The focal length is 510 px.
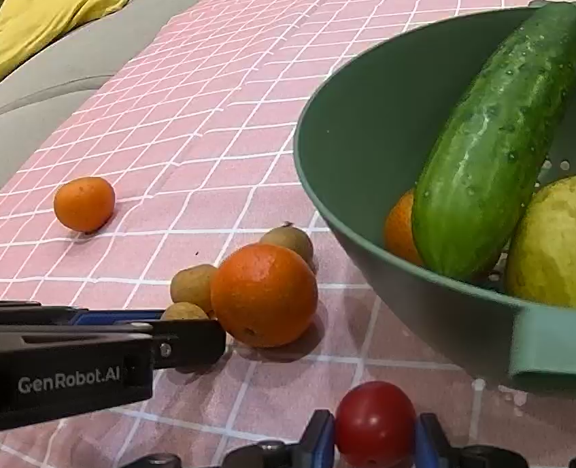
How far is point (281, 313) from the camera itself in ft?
0.625

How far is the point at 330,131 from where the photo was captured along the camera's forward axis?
19.5 cm

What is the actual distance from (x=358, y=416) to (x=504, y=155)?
0.304 ft

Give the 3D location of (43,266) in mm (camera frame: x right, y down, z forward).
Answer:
(-181, 18, 342)

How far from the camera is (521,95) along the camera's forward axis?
0.162 meters

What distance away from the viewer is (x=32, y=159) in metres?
0.544

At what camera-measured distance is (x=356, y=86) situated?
21.3 cm

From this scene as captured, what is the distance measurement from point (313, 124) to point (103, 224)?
216 millimetres

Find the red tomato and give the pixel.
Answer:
(375, 423)

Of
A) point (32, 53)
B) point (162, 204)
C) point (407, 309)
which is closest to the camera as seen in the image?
point (407, 309)

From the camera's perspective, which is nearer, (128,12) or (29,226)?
(29,226)

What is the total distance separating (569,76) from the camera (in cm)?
17.5

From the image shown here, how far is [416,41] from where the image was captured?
22.3cm

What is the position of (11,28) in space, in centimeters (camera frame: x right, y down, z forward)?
(-77.0, -57.3, 115.6)

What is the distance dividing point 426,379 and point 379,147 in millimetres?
102

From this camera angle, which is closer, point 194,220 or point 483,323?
point 483,323

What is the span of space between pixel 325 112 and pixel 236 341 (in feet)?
0.347

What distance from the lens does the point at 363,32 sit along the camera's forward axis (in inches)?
18.85
